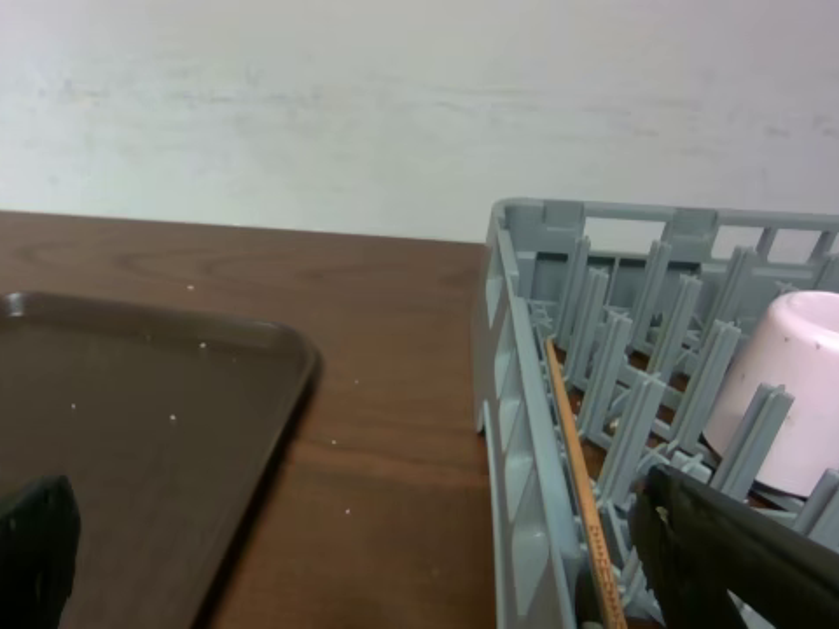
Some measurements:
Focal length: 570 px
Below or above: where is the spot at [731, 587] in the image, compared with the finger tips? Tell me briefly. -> The spot at [731, 587] appears below the finger tips in the image.
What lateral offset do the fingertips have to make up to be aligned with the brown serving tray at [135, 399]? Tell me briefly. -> From here, 14.2 cm to the left.
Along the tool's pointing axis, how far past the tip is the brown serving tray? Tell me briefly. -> 24.7 cm from the fingertips.
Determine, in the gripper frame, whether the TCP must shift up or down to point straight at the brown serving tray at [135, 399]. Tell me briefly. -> It's down in the gripper's frame.
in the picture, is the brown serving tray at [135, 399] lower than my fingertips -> No.
